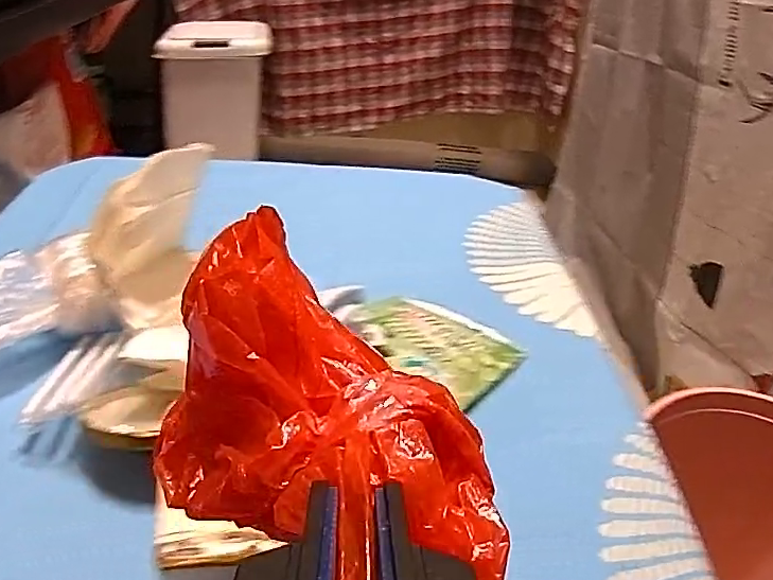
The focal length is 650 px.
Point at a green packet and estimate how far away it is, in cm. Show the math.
Location: (419, 337)
Edge pixels: (367, 303), (499, 382)
Span in pixels = √((499 - 367)² + (382 - 303)²) = 154 px
True span ≈ 9.5 cm
Distance = focal length × true span / span in pixels = 650 × 9.5 / 154 = 40.1 cm
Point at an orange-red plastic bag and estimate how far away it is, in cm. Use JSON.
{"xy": [290, 404], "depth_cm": 14.7}
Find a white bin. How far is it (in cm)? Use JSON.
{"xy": [212, 64], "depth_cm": 100.5}
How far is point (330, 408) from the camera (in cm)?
14.7
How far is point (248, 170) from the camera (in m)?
0.590
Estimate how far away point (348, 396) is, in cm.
14.8
